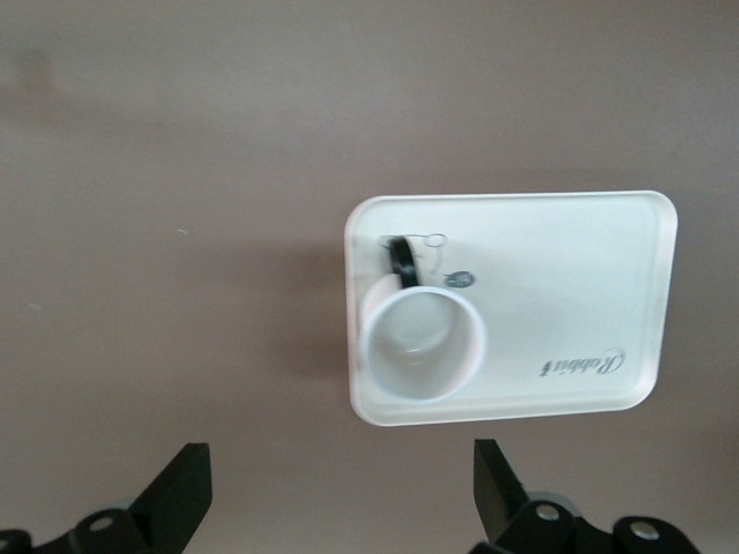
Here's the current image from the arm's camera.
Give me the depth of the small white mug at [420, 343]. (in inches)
16.6 in
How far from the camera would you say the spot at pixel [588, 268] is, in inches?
16.7 in
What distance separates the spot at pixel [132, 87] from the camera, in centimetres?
35.7 cm
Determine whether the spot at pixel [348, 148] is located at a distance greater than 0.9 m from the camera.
no
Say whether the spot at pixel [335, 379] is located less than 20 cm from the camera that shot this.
no
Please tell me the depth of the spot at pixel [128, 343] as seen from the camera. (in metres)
0.402 m
